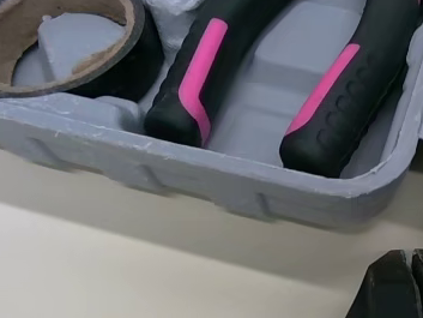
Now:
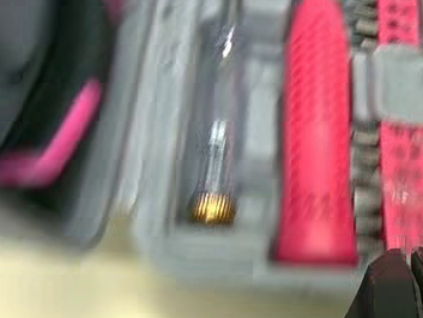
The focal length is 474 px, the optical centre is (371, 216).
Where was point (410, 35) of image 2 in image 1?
out of view
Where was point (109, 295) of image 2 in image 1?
out of view
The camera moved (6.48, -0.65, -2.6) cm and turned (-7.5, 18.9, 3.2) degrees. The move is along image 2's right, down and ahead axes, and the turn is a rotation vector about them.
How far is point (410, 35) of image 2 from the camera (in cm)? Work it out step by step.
Match in image 1: out of view, so can't triangulate
Depth by eye ≈ 17.1 cm
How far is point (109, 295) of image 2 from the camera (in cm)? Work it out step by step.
Match in image 1: out of view, so can't triangulate
Depth by eye ≈ 12.4 cm
